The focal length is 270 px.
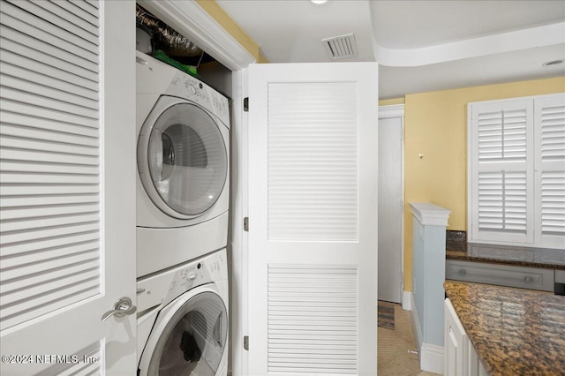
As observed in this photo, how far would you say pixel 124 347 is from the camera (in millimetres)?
882

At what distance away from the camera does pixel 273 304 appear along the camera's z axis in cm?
165

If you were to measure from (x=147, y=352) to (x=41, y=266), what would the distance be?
61 cm

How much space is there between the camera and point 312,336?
5.36ft

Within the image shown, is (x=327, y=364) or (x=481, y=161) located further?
(x=481, y=161)

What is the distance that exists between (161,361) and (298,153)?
1.22 metres

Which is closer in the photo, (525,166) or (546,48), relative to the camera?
(546,48)

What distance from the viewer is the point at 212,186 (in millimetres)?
1491

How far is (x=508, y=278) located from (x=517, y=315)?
1478 millimetres

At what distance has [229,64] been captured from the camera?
1.64m

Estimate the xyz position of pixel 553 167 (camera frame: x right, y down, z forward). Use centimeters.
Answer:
(245, -19, 244)

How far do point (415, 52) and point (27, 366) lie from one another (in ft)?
9.35

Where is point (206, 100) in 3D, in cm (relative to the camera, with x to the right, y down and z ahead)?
(-41, -47, 143)

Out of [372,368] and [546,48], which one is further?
[546,48]

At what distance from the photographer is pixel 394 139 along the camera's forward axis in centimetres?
321

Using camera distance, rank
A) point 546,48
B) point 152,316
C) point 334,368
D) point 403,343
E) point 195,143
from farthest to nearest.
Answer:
point 403,343
point 546,48
point 334,368
point 195,143
point 152,316

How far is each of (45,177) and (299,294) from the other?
4.48ft

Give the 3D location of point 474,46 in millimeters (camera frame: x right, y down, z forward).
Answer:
(1512, -1116, 2119)

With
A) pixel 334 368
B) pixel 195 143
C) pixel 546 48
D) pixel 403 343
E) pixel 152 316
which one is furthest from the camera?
pixel 403 343

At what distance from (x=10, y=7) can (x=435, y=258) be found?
2.42 m

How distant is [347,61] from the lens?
2113mm

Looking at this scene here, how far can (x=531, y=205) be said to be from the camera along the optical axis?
8.22ft

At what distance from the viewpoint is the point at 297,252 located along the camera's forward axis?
1.62 m
